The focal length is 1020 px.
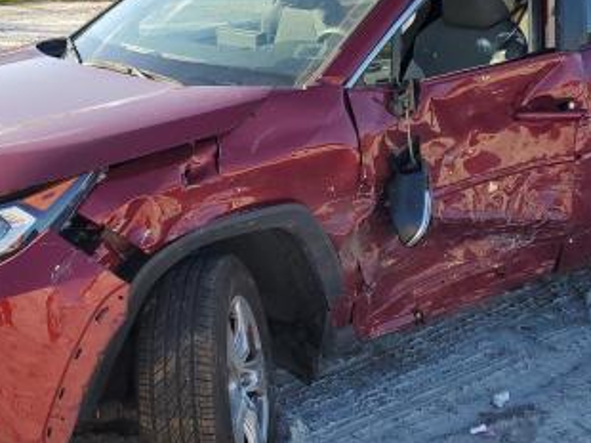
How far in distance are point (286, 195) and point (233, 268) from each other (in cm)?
28

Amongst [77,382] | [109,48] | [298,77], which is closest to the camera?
[77,382]

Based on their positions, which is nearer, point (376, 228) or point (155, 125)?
point (155, 125)

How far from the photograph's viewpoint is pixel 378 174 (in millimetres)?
3432

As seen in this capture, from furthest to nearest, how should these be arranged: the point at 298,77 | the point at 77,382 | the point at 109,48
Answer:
the point at 109,48
the point at 298,77
the point at 77,382

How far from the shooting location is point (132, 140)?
2841 mm

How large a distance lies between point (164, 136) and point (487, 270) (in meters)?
1.58

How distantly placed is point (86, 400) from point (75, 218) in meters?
0.51

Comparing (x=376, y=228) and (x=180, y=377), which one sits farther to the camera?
(x=376, y=228)

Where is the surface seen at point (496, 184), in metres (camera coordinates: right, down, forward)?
(0.76, -0.14, 3.86)

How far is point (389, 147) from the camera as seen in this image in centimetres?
347

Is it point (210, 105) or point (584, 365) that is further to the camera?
point (584, 365)

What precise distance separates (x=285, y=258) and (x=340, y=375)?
3.55 feet

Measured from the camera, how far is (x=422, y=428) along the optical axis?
12.6 feet

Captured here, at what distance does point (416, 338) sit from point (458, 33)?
142cm

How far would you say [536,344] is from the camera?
457cm

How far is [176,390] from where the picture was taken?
2939 millimetres

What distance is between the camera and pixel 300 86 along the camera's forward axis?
3.33 meters

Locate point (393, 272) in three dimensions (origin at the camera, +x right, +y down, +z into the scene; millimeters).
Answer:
(344, 176, 3567)

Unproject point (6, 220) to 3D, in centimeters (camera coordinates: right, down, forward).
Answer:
(-75, 0, 264)

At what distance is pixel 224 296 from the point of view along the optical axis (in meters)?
3.02

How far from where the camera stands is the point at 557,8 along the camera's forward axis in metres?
4.15

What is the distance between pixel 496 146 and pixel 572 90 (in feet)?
1.70
